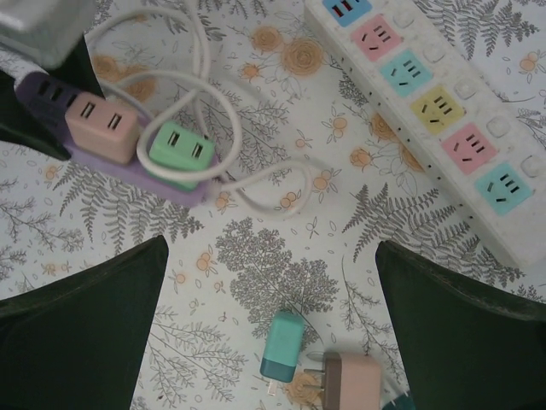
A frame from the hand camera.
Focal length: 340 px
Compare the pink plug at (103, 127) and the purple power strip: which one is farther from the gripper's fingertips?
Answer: purple power strip
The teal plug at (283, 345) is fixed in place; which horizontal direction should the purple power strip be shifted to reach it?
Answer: right
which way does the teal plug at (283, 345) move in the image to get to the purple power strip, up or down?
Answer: up
